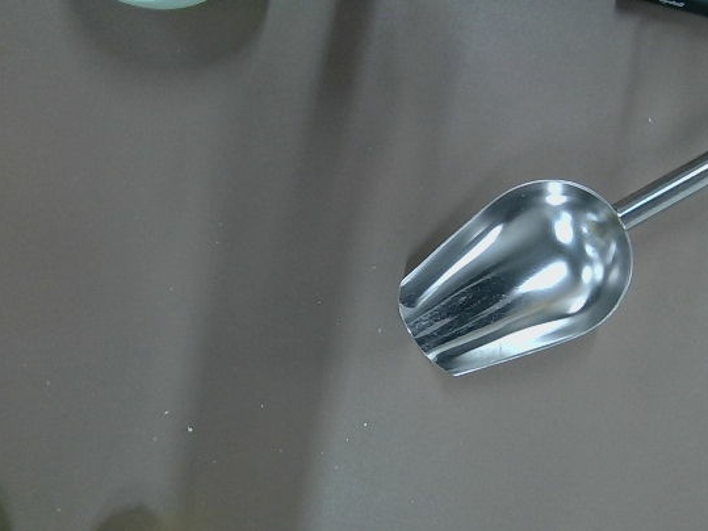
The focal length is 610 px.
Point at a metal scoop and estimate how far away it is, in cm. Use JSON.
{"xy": [536, 271], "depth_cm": 37.1}
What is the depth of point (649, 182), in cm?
40.0
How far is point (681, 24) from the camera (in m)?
0.394
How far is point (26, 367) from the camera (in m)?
0.406
